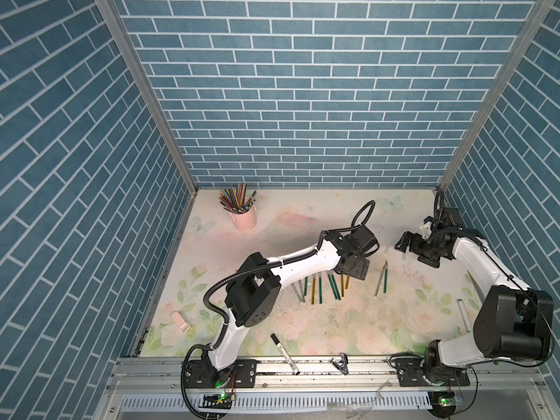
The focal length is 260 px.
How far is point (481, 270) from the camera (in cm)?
52.7
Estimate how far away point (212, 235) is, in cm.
106.7
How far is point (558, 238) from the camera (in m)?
0.694
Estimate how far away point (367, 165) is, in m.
1.175
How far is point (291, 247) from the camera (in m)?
1.042
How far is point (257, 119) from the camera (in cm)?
100.3
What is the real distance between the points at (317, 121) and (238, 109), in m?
0.301
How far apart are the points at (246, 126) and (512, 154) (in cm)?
93.4
